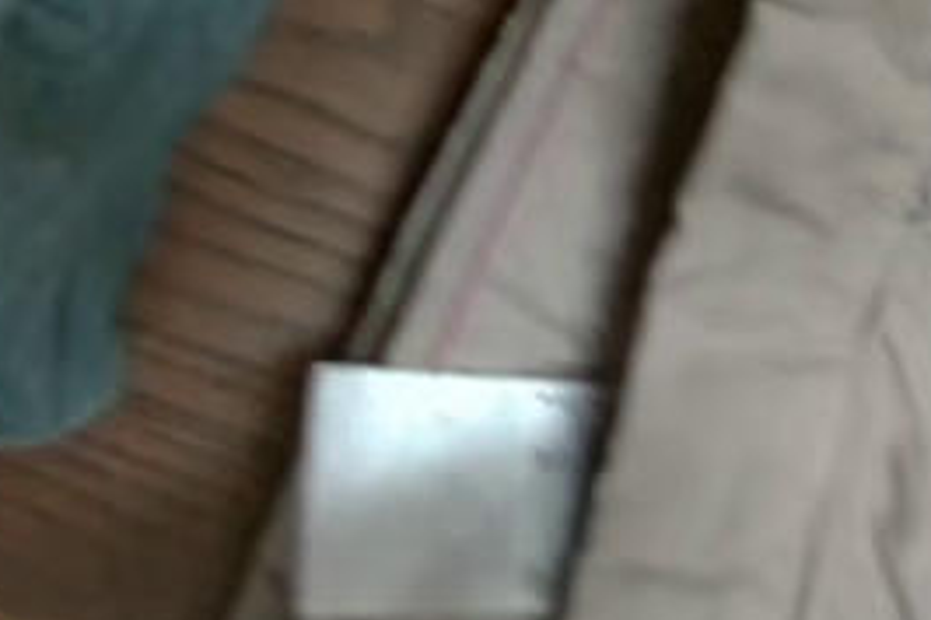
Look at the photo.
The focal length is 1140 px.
gripper opening for the small white label seen at (446, 457): 0.049 m
the small white label seen at (446, 457) camera distance: 0.204 m
